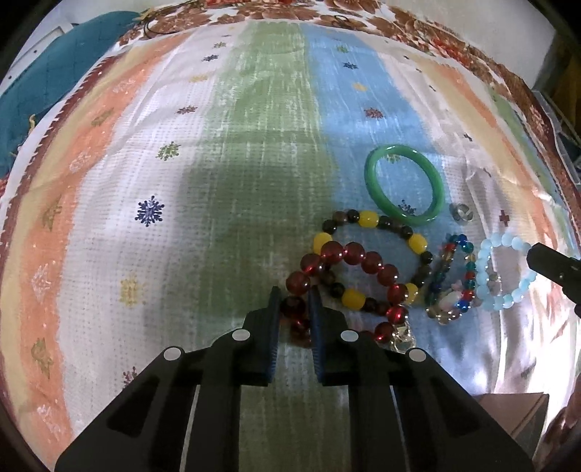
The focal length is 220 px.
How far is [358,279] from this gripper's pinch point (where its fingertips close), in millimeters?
41

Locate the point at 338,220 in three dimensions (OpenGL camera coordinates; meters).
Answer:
(0.028, 0.013, -0.144)

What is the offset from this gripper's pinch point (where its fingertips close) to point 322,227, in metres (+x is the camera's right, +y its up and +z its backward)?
(0.018, 0.042, -0.012)

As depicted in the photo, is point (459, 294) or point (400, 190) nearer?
point (459, 294)

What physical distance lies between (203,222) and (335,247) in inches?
3.28

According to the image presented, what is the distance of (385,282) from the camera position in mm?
125

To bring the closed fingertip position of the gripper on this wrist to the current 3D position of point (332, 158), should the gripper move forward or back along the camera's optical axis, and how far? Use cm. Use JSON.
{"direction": "forward", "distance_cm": 3.4}

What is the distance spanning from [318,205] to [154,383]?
0.136 m

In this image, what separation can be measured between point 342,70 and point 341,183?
19.0 centimetres

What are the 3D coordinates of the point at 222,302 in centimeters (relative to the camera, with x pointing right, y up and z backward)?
(-4.0, -3.5, -11.7)

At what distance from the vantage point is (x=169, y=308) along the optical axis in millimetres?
109

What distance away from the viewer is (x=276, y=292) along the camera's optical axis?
113 mm

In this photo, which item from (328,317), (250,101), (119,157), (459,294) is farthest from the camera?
(250,101)

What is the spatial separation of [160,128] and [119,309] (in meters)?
0.159

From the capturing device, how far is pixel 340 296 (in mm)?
127

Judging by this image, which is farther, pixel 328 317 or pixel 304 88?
pixel 304 88

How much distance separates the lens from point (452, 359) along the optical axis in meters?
0.114

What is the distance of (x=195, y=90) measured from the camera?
18.4 centimetres

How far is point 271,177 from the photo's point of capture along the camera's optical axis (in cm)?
15.3

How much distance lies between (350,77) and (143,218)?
26.8 cm

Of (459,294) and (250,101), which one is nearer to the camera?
(459,294)

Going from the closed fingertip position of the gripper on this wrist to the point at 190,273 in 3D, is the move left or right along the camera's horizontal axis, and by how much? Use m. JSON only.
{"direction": "left", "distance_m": 0.061}

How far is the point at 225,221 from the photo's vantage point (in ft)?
0.448

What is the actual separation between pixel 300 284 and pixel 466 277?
12.9cm

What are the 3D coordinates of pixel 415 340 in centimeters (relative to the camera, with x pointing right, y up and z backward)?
(7.8, -6.5, -11.9)

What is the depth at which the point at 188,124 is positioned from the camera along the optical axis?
6.52 inches

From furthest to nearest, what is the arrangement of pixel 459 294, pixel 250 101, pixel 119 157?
1. pixel 250 101
2. pixel 119 157
3. pixel 459 294
